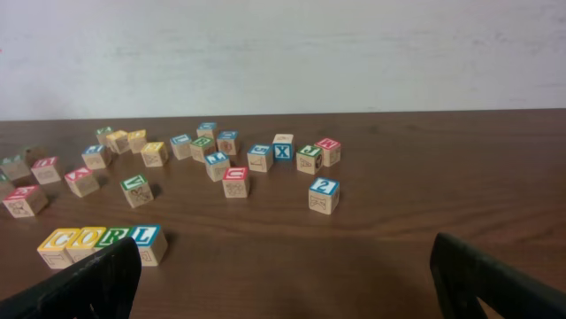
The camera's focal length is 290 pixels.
Operator: Check: the cropped cube at (51, 249) lies to the left of the end effector? (yes/no)
Robot: yes
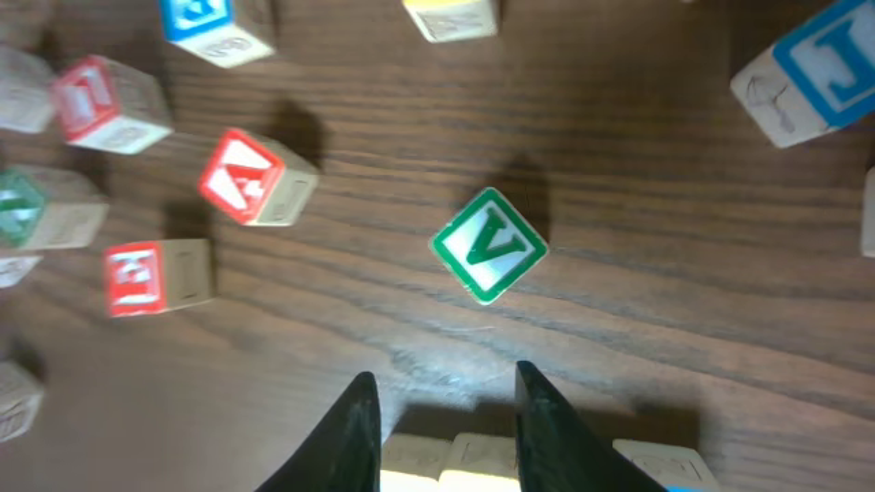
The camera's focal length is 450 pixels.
Operator: Check: the green picture cube at (487, 245) lies to the left of the end effector? (yes/no)
Robot: no
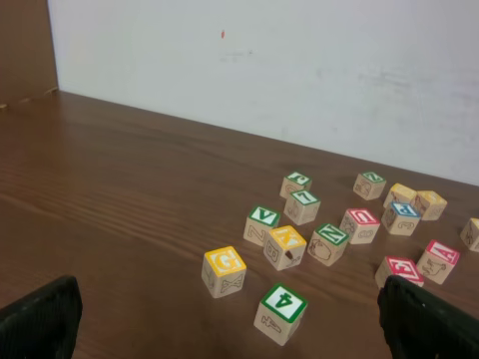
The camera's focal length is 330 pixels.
Operator: Check: the cropped cube at (328, 242) lies to the left of the end effector? (yes/no)
Robot: no
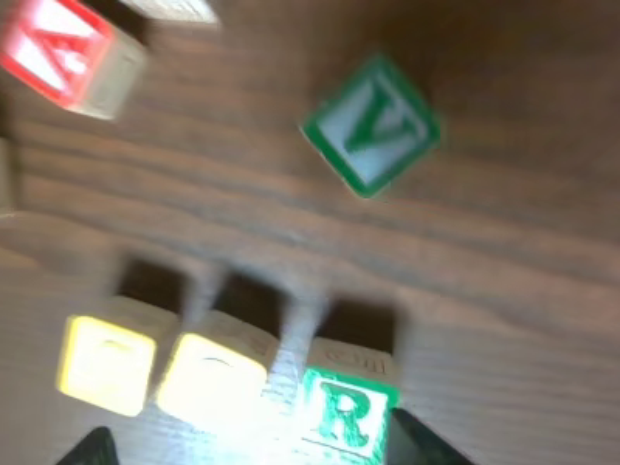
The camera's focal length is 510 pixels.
Operator: Check: the green picture cube at (351, 394) lies to the left of the end effector? (yes/no)
Robot: no
